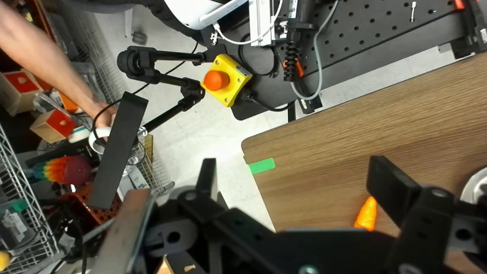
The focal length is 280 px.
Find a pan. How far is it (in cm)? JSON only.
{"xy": [473, 188], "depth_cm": 47.0}
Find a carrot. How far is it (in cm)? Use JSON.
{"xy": [366, 216], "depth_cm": 53.4}
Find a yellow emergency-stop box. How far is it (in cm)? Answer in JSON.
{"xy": [226, 80], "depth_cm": 51.8}
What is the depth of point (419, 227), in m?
0.09
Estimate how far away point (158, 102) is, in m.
1.59
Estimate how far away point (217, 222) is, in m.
0.09
